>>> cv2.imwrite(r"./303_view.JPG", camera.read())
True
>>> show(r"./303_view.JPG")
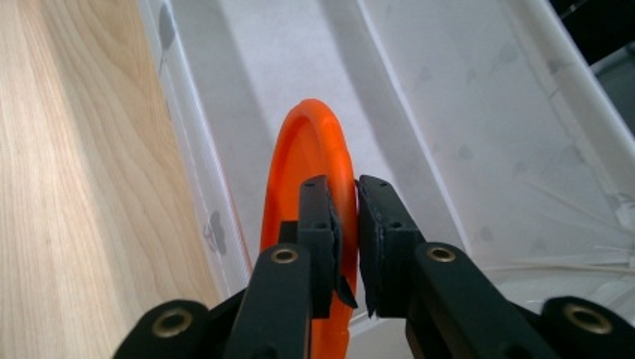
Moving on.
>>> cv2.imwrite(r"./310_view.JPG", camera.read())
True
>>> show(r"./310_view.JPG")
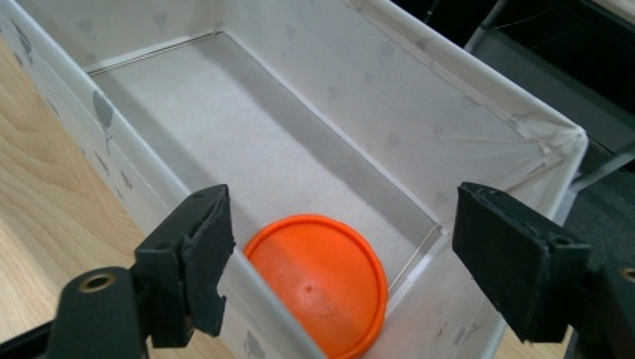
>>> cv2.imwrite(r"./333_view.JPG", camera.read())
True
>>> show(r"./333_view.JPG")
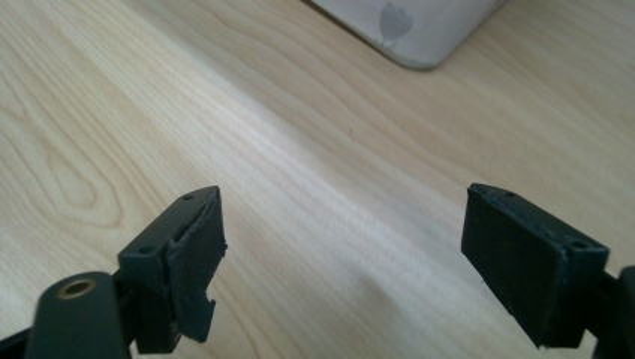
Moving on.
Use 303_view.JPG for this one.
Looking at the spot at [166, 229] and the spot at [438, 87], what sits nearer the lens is the spot at [166, 229].
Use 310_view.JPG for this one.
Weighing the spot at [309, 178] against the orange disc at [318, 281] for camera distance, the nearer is the orange disc at [318, 281].
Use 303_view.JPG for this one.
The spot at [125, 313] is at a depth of 268 mm.
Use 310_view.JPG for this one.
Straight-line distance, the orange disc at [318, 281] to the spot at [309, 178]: 128 mm.
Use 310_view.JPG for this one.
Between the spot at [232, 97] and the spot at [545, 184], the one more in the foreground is the spot at [545, 184].
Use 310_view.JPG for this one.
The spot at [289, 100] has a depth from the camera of 464 mm.
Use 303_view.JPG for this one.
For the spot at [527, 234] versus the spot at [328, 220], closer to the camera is the spot at [328, 220].
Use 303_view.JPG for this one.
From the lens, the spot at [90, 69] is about 316 mm away.
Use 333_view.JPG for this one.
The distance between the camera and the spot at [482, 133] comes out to 175 mm.
